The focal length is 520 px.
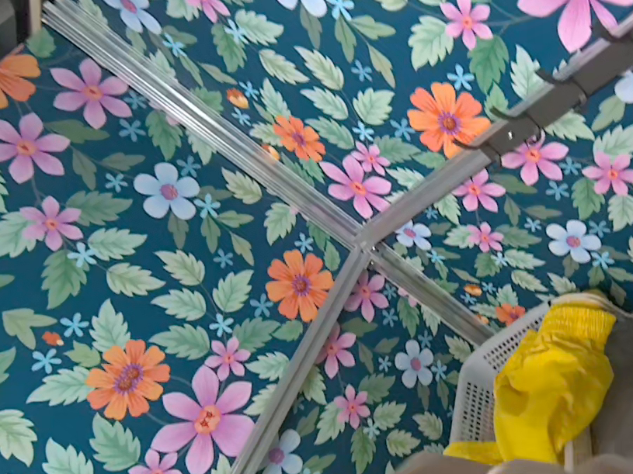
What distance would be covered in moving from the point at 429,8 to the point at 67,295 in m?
0.61

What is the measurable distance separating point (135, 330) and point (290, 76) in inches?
16.17

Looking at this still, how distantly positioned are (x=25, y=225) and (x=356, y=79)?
1.590 feet

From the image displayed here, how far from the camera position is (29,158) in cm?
89.6

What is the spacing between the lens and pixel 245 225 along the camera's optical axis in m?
0.98

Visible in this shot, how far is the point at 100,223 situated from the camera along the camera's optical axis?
901 millimetres

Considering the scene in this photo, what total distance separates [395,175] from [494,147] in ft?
0.72

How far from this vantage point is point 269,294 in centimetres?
95.4

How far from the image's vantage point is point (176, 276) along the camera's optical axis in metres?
0.91

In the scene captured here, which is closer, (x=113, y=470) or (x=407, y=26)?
(x=407, y=26)

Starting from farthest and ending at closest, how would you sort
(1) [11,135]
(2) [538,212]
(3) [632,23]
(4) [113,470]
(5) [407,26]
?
(1) [11,135], (4) [113,470], (2) [538,212], (5) [407,26], (3) [632,23]

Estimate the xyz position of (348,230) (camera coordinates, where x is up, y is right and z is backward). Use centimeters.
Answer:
(1.0, 6.9, -101.5)

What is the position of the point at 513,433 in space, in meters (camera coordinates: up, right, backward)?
(-0.255, 0.266, -0.661)

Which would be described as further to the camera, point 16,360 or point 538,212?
point 16,360

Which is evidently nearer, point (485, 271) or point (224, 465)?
point (224, 465)

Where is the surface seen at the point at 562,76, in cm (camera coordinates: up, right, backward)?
(16.9, 26.8, -54.1)

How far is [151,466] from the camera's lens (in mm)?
815

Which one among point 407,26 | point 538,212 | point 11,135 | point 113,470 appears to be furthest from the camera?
point 11,135

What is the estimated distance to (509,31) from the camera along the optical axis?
0.57 meters

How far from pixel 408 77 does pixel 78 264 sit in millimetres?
525

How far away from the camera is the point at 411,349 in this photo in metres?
1.02

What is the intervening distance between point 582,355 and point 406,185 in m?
0.38

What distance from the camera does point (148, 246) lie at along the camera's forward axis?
2.995 ft
